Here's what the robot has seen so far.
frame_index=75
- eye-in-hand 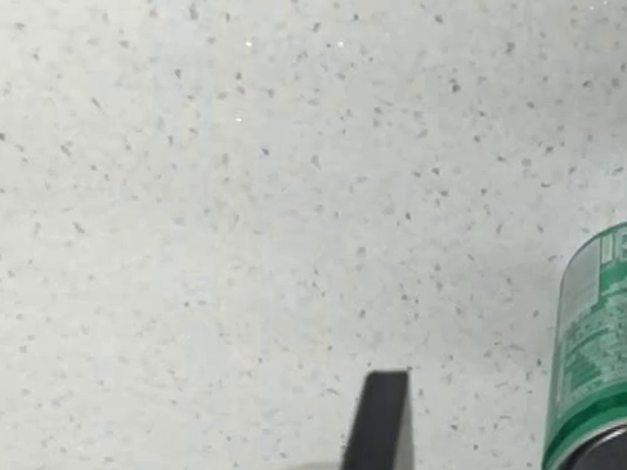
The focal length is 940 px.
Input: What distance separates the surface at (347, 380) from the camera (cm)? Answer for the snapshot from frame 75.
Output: 34.4
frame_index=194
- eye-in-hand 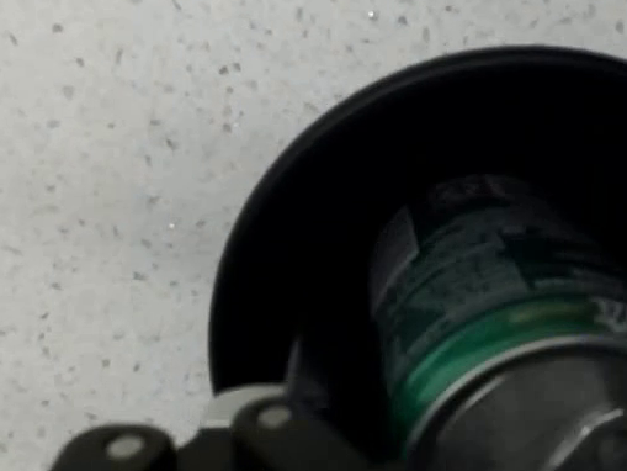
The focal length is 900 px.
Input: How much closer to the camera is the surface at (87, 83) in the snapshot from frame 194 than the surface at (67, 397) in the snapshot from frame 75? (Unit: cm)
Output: 15.1
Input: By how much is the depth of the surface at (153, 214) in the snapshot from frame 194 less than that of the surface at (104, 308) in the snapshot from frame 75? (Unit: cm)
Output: 11.8
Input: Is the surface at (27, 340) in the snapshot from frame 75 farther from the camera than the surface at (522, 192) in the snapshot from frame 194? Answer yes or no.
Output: Yes
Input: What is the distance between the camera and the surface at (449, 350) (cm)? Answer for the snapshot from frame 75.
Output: 32.7
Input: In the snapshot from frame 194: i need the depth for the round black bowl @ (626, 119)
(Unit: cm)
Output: 16.2
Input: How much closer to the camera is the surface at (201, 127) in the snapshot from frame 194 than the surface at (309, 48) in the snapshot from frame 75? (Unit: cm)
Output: 5.9
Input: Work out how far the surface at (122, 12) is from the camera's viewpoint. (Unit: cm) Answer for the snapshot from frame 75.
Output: 30.3
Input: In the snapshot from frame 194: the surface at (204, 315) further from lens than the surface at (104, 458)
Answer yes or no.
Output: Yes
